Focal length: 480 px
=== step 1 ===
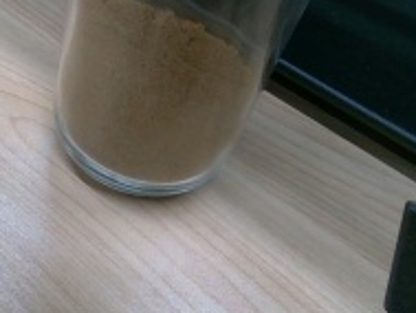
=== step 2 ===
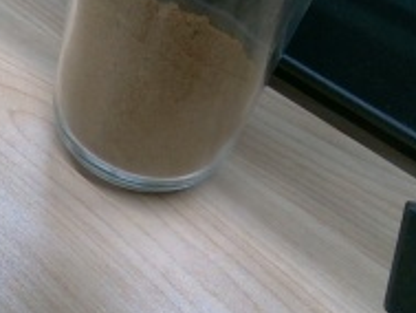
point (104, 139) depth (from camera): 115mm
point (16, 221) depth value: 107mm
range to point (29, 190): 115mm
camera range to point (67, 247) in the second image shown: 107mm
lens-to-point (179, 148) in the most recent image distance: 116mm
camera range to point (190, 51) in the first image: 98mm
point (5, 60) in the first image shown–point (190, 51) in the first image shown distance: 87mm
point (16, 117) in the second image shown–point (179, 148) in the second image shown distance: 52mm
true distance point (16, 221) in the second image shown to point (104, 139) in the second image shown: 29mm
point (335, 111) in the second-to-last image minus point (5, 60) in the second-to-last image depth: 27mm
